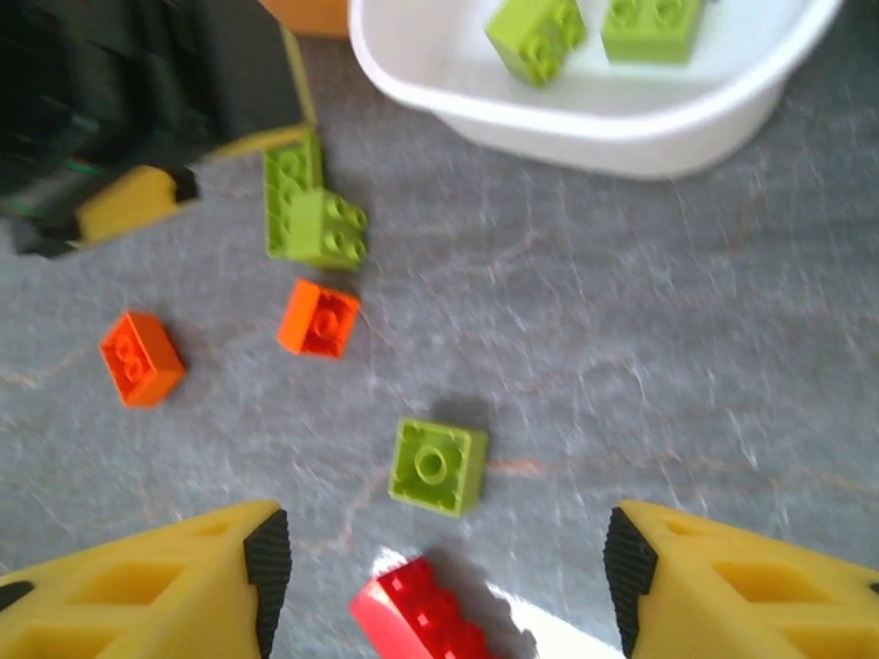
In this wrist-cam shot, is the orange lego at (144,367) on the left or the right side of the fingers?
left
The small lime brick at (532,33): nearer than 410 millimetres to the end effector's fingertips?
Yes
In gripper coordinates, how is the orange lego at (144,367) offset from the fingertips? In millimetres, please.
171 left, 82 down, 193 forward
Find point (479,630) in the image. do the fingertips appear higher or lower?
Higher
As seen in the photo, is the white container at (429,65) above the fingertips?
Yes
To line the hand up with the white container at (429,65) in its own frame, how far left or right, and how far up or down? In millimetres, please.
8 left, 72 up
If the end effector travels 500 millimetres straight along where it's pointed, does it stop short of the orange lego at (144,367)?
No
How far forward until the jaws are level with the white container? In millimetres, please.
201
